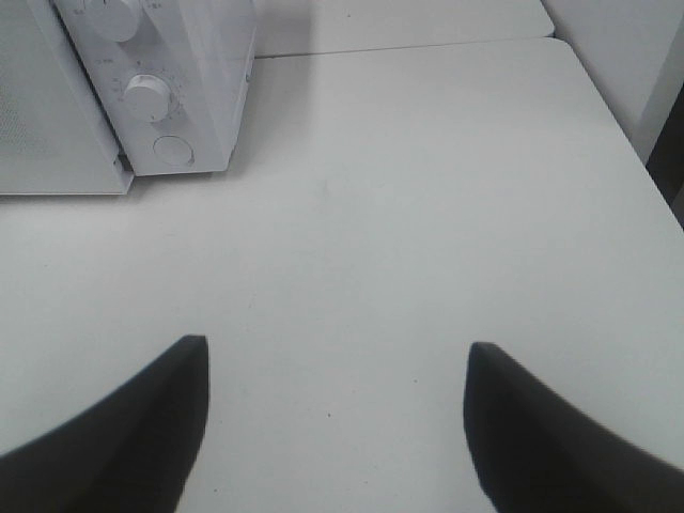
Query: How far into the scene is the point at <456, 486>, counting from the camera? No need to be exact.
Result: 334 mm
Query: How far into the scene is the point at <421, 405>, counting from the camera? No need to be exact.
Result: 372 mm
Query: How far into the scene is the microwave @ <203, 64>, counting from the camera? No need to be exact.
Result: 463 mm
